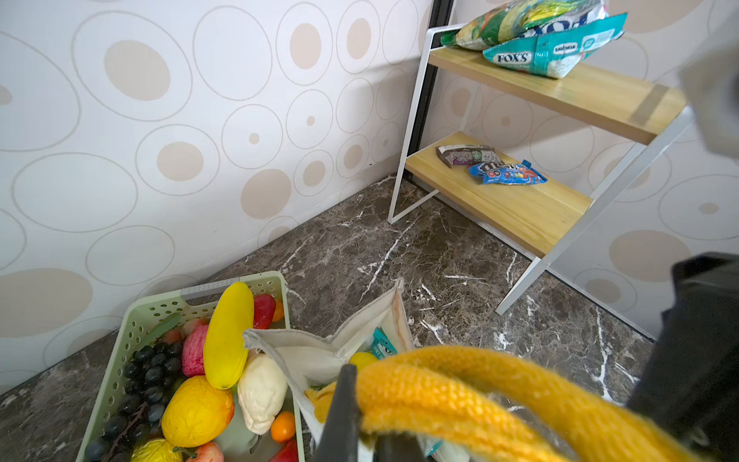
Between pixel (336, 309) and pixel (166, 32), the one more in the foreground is pixel (166, 32).
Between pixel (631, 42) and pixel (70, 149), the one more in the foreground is pixel (70, 149).
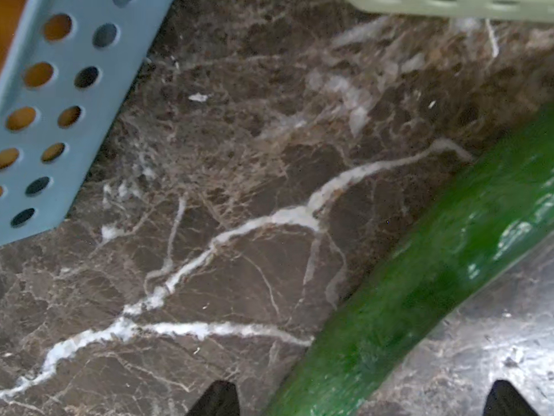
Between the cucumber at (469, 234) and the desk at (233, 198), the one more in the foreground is the cucumber.
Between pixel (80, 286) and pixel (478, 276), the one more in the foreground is pixel (478, 276).
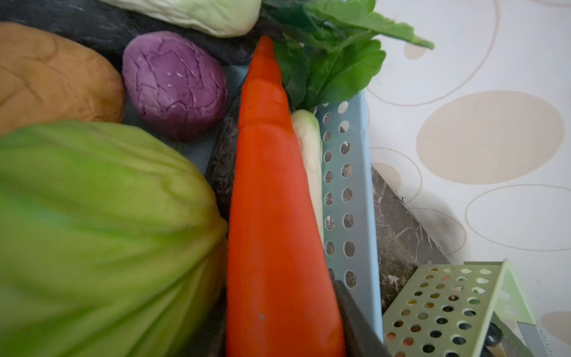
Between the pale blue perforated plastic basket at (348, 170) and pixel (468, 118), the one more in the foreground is the pale blue perforated plastic basket at (348, 170).
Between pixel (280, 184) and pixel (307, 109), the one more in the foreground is pixel (280, 184).
